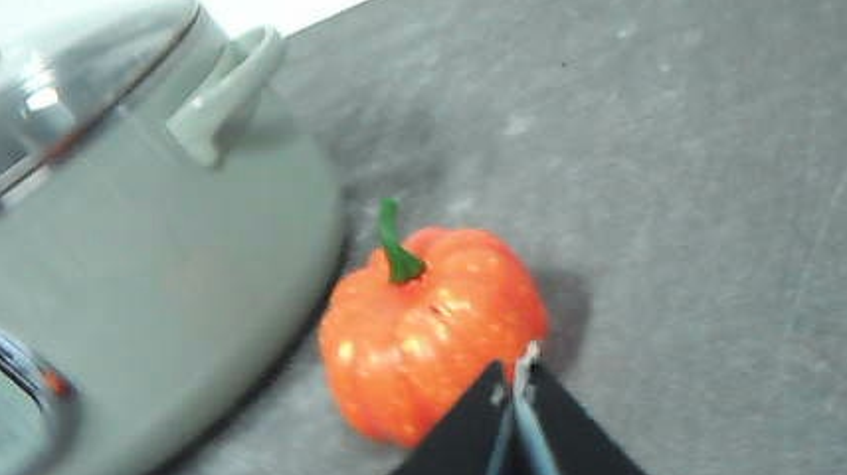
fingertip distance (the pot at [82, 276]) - 25.3 cm
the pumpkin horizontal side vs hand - left
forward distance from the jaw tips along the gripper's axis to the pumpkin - 14.4 cm
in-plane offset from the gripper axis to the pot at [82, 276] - left by 15.9 cm / down by 7.0 cm
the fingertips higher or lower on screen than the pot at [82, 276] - lower
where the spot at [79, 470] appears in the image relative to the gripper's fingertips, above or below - below
